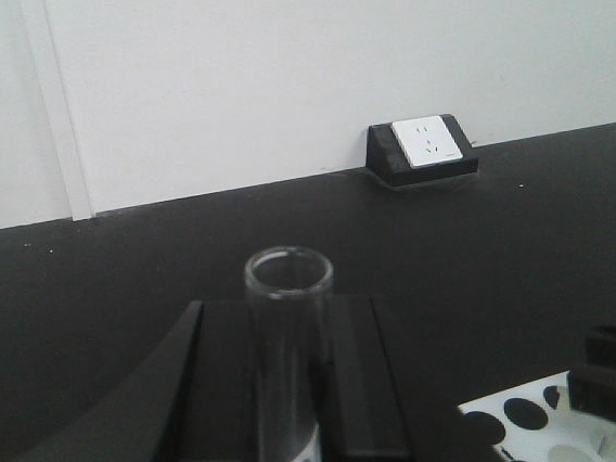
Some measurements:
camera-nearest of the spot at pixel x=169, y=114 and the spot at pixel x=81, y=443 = spot at pixel x=81, y=443
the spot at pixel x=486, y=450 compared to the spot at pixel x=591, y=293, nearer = spot at pixel x=486, y=450
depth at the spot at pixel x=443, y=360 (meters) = 0.48
